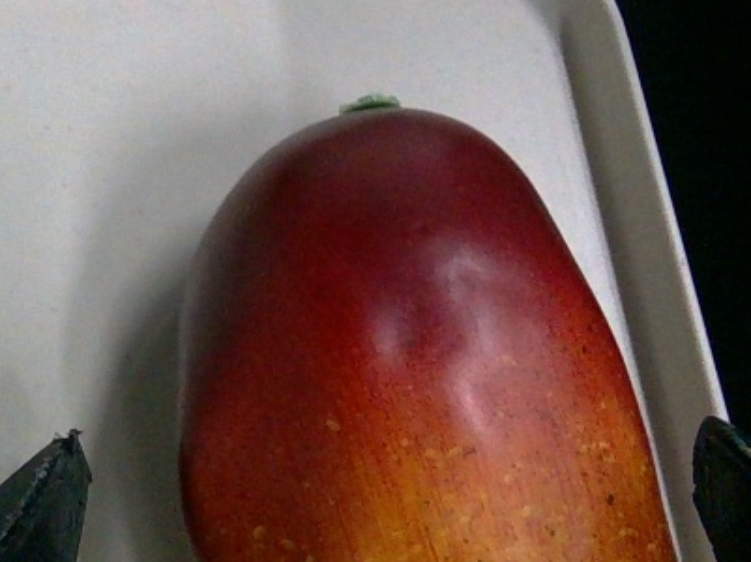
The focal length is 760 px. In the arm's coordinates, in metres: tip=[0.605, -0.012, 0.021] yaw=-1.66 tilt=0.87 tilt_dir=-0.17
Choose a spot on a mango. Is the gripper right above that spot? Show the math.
Mango: at (433, 429)
Where the gripper would land: (383, 442)
Gap right in the image ≈ 0.001 m
Gap up in the image ≈ -0.002 m
Image right, in the arm's axes = (cos(yaw), sin(yaw)) = (cos(-1.66), sin(-1.66)) = (-0.089, -0.996)
Image up, in the arm's axes = (-sin(yaw), cos(yaw)) = (0.996, -0.089)
Move = gap right * image right + gap up * image up = 0.001 * (-0.089, -0.996) + (-0.002) * (0.996, -0.089) = (-0.002, -0.001) m
Goal = tip + move = (0.605, -0.012) + (-0.002, -0.001) = (0.603, -0.013) m
Distance to move = sqrt((-0.002)^2 + (-0.001)^2) = 0.002 m
Lined up (within 0.02 m)? 0.002 < 0.02, so yes
